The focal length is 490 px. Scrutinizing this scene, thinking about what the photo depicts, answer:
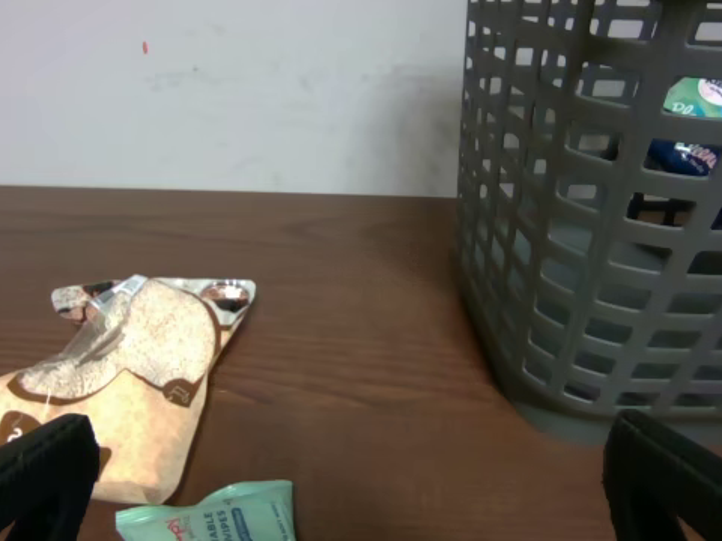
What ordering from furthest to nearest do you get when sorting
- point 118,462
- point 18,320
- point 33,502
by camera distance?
1. point 18,320
2. point 118,462
3. point 33,502

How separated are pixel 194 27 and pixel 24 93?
22.0 centimetres

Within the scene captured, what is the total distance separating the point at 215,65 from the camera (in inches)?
20.67

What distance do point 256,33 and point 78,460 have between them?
0.513 m

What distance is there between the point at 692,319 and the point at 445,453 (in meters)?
0.148

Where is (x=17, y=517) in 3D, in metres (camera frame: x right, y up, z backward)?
(-0.055, -0.040, -0.073)

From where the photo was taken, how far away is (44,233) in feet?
1.622

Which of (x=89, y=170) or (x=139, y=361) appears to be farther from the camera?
(x=89, y=170)

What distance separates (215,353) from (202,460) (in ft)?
0.271

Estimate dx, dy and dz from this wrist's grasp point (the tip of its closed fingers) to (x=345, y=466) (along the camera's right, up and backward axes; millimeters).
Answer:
(-2, -81, -190)

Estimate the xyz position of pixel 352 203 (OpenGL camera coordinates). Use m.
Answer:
(-0.011, 0.081, -0.597)

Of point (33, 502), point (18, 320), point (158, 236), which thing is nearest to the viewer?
point (33, 502)

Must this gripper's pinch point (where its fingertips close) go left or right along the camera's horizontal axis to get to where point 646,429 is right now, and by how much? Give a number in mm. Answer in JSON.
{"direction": "right", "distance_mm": 53}

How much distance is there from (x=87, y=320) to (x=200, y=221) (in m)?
0.225

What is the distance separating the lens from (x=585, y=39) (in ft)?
0.637

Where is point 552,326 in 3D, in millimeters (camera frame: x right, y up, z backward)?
(101, -30, -265)

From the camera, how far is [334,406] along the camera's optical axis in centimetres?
32.2

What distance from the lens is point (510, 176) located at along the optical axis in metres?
0.288

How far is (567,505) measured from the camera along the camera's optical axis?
27.4 cm

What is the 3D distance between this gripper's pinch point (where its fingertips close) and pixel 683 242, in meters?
0.189

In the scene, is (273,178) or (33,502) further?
(273,178)

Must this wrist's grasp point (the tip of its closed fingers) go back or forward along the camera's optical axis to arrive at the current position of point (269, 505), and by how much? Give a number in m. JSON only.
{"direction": "forward", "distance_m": 0.136}

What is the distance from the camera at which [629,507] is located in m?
0.077

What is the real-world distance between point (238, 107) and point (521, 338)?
41.7 centimetres

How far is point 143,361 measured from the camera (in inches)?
12.31

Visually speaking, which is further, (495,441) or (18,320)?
(18,320)

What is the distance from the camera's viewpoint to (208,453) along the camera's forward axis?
0.931 feet
